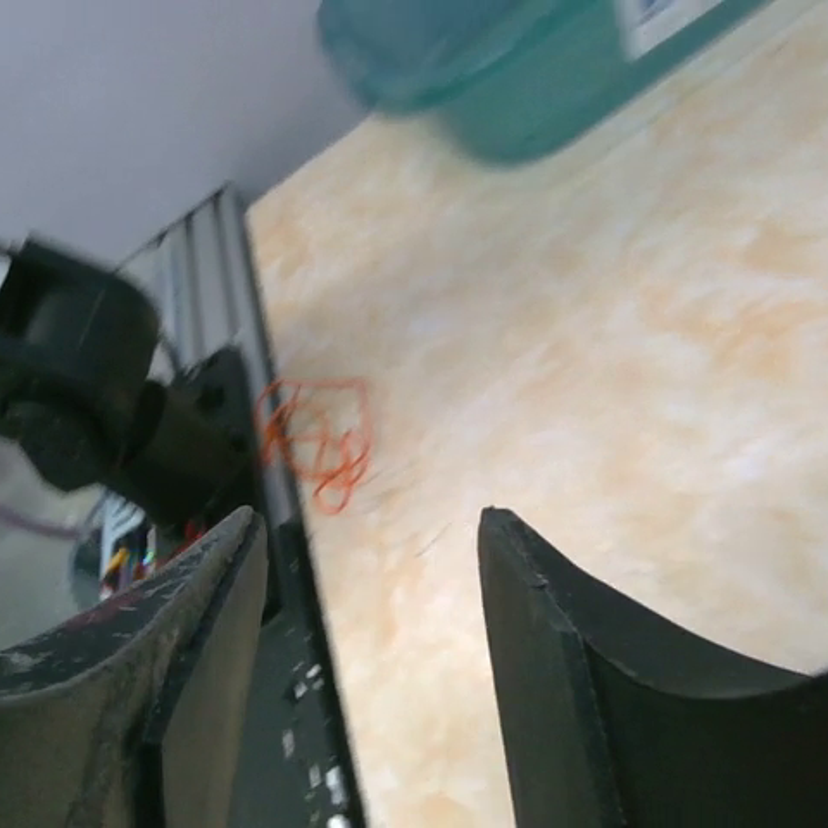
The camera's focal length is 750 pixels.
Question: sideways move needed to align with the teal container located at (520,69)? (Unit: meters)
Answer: Around 0.065 m right.

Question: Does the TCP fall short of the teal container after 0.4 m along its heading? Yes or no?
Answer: No.

